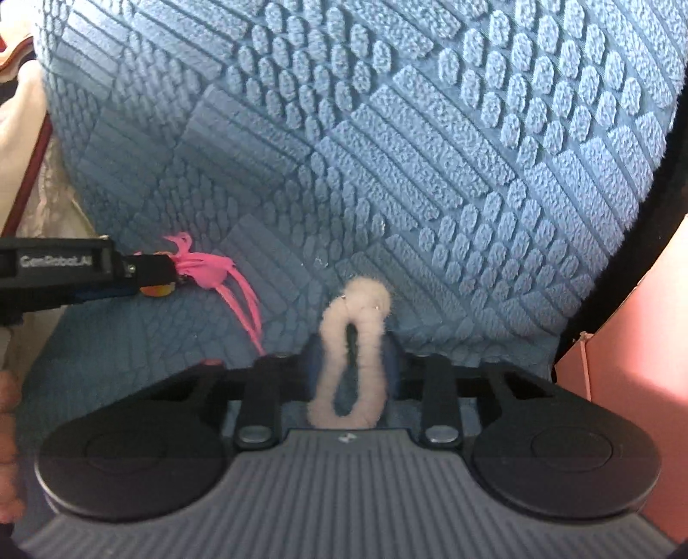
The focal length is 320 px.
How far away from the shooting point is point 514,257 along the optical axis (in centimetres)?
13.1

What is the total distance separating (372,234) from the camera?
6.16 inches

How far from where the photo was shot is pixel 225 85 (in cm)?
11.9

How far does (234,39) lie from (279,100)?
0.035m

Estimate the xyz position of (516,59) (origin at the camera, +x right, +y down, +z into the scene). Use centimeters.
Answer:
(5.4, -6.7, 7.8)

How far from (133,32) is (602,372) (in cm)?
28.0

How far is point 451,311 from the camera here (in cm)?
16.5

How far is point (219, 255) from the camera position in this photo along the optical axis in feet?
0.640

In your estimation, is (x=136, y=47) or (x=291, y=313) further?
(x=291, y=313)

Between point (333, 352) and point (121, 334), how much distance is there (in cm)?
15.6

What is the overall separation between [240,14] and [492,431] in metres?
0.155

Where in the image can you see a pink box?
(637, 387)

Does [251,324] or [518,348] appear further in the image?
[251,324]

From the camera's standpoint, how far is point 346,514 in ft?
0.118

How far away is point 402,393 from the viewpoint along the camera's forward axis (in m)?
0.086

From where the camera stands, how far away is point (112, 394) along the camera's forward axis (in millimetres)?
143

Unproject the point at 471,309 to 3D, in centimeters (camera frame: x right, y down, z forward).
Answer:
(6.5, 2.4, 16.1)

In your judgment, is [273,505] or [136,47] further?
[136,47]
